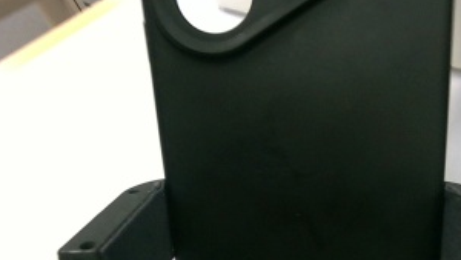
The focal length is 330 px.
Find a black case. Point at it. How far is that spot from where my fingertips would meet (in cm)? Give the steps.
Where the fingertips would meet: at (301, 197), depth ≈ 11.4 cm
Black case: at (301, 97), depth ≈ 8.1 cm
Ahead = object depth − fingertip depth = 8.1 − 11.4 = -3.3 cm
Right of the fingertips ≈ -0.3 cm
Down from the fingertips ≈ -2.6 cm
Total distance = √(ahead² + right² + down²) = √((-3.3)² + (-0.3)² + (-2.6)²) = 4.2 cm
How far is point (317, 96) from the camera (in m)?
0.081
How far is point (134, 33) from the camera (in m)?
0.354
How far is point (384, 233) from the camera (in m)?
0.089
